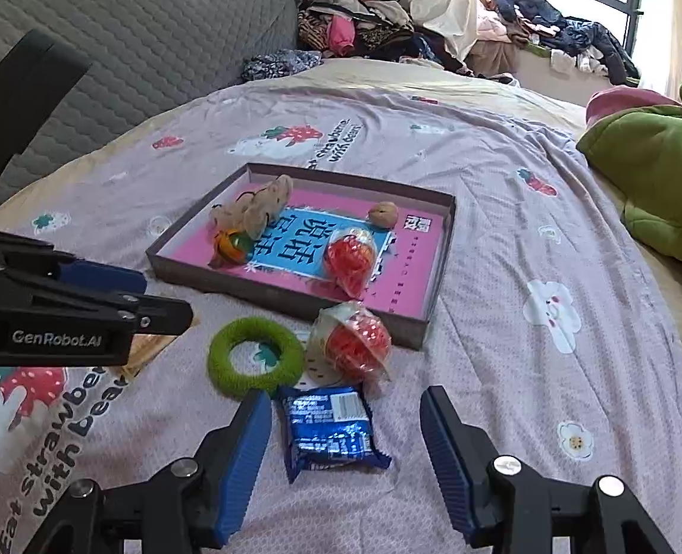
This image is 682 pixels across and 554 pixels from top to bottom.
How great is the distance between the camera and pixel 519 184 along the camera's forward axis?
0.521 meters

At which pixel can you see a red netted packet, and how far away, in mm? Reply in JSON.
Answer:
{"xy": [348, 255], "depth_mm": 321}

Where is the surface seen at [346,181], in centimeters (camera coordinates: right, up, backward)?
(0.7, 12.9, -48.2)

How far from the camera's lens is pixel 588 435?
216 mm

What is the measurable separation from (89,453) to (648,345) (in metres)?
0.521

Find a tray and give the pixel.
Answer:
(429, 295)

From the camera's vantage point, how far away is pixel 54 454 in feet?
0.644

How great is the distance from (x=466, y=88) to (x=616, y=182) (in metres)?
0.777

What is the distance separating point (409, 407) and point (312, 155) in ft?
1.512

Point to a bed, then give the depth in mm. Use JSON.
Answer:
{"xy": [501, 255], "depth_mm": 399}

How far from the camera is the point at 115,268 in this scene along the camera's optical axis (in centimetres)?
18.6

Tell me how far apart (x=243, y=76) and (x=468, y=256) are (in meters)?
1.258

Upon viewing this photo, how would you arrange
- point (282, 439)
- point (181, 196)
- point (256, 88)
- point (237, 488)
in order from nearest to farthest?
point (237, 488), point (282, 439), point (181, 196), point (256, 88)

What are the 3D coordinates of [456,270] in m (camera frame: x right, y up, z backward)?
(0.123, 0.008, -0.380)

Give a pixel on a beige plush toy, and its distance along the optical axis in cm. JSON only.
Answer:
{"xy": [256, 207], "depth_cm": 39.4}

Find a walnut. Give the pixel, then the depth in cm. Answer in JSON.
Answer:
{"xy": [384, 213], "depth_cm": 41.5}

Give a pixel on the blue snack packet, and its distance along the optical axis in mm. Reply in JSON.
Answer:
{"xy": [330, 431], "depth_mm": 217}

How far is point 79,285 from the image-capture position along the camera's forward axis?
6.44 inches

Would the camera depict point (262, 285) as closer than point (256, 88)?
Yes

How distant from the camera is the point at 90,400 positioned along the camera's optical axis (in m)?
0.239

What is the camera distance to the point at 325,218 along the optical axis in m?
0.446

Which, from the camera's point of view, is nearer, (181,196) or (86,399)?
(86,399)

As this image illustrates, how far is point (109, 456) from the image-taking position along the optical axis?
0.661ft
